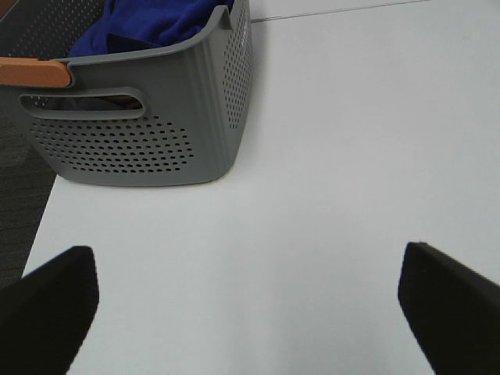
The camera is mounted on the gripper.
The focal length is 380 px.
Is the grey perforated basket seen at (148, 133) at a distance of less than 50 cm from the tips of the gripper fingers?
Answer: Yes.
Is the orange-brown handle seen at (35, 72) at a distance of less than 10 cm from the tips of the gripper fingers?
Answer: No.
